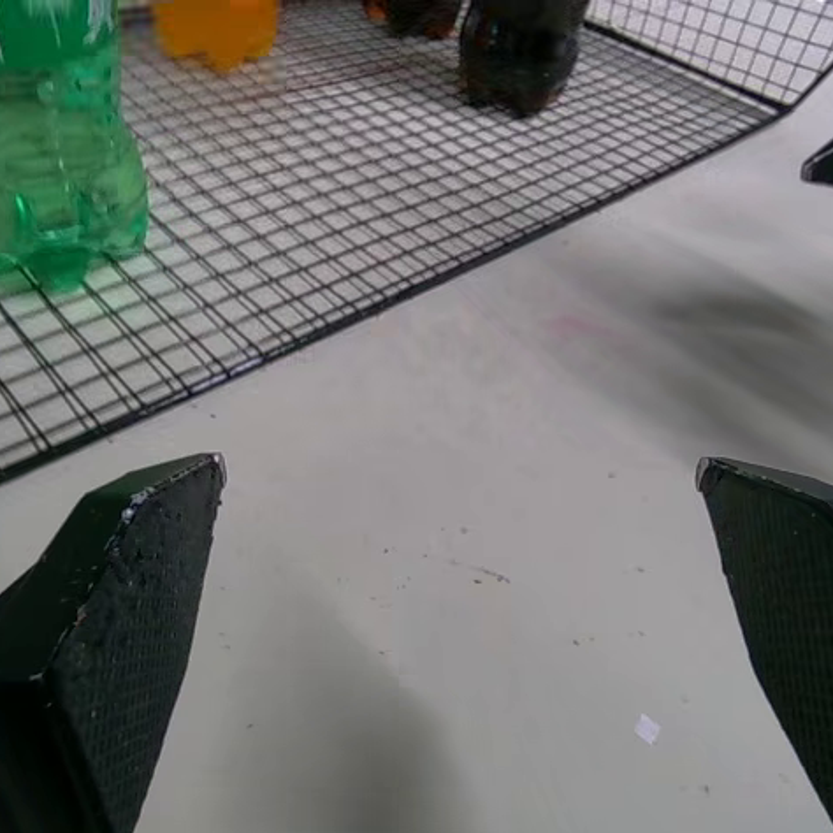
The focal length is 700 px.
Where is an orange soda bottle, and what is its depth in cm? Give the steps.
Pixel: (229, 34)
Endpoints: (159, 36), (275, 36)
Size in the image = 275 − 159 = 116 px
Physical size ≈ 5.5 cm
Distance = focal length × physical size / size in the image = 700 × 5.5 / 116 = 33.2 cm
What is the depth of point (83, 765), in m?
0.06
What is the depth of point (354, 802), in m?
0.13
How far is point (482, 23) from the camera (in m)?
0.32
